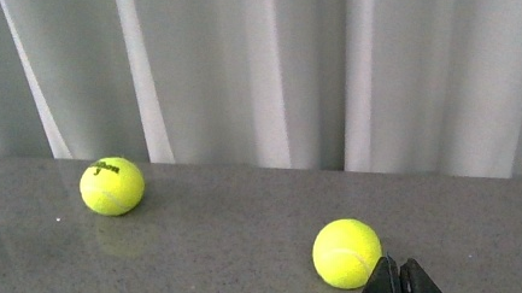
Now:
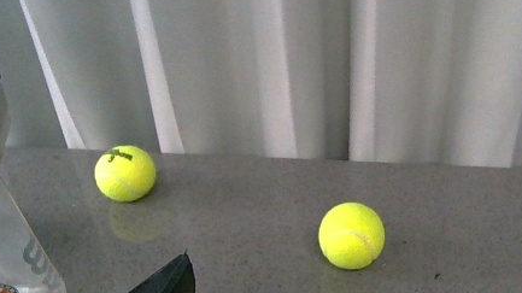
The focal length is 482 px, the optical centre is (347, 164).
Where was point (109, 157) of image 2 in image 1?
[94, 170]
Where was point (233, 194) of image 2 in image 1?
[224, 207]
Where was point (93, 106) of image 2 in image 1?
[79, 114]
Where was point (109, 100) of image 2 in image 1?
[96, 108]
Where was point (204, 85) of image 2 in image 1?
[194, 92]
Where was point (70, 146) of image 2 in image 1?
[56, 156]
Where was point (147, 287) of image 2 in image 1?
on the gripper
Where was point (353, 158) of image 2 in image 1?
[349, 168]
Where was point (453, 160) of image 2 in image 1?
[452, 171]
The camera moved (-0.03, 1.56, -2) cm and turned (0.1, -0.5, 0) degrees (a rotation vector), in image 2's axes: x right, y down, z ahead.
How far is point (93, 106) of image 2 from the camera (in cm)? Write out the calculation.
Same point in image 1: (79, 114)
Lens distortion: small
With the camera's turn undone = (79, 114) rotated by (-0.1, 0.5, 0) degrees = (85, 115)
Shift in y = 115 - 106 = 9 px, too small to triangulate
Depth: about 68.6 cm
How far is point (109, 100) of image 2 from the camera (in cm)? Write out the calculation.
Same point in image 1: (96, 108)
Lens distortion: small
With the camera's turn undone = (96, 108) rotated by (-0.1, 0.5, 0) degrees = (101, 109)
Shift in y = 109 - 100 = 9 px, too small to triangulate
Depth: about 69.6 cm
